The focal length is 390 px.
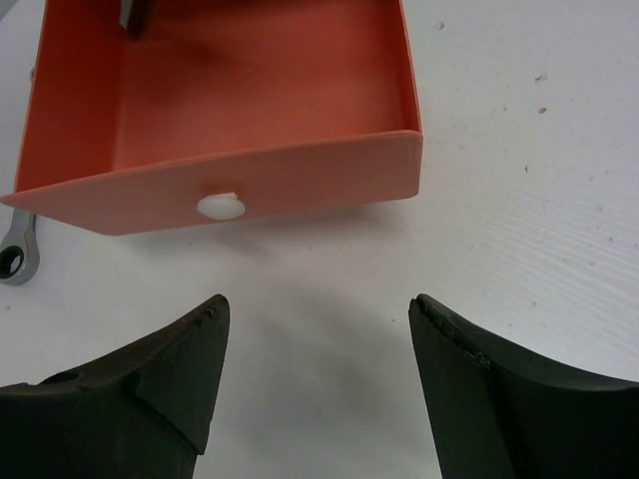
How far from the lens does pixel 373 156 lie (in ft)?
0.49

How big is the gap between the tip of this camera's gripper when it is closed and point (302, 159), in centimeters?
5.6

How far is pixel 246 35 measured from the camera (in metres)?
0.25

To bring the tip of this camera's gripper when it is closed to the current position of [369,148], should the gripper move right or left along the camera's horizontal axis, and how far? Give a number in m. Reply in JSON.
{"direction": "right", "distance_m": 0.019}

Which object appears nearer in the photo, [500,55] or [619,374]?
[619,374]

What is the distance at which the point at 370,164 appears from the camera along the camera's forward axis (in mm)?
157

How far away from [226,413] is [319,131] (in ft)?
0.61

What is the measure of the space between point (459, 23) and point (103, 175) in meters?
0.29

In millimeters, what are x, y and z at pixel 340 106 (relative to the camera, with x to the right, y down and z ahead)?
(9, -75, 217)

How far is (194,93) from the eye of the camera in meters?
0.24

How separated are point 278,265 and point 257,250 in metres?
0.02

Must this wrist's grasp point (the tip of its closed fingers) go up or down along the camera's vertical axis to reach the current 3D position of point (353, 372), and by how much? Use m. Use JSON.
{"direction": "down", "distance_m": 0.057}

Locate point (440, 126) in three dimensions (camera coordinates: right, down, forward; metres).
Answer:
(0.085, -0.084, 0.284)

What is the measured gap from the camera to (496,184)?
10.27 inches

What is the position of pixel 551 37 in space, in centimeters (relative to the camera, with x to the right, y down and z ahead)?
(16.9, -15.2, 28.8)

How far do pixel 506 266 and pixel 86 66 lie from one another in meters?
0.28

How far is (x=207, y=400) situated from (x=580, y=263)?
22.5 cm

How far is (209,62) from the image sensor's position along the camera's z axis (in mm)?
246

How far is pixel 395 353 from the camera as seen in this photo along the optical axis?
24.0 centimetres

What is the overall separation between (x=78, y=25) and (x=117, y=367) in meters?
0.23

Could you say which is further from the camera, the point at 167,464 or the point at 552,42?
the point at 552,42

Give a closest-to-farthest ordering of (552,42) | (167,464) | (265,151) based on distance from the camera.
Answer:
(167,464), (265,151), (552,42)

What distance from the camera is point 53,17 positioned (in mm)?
209

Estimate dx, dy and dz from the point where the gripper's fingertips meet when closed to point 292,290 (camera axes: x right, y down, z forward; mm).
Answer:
(-20, 10, 119)

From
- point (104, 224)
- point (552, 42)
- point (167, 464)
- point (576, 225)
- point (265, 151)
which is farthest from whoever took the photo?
point (552, 42)

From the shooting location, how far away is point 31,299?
31.4 centimetres

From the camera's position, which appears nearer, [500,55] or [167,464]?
[167,464]
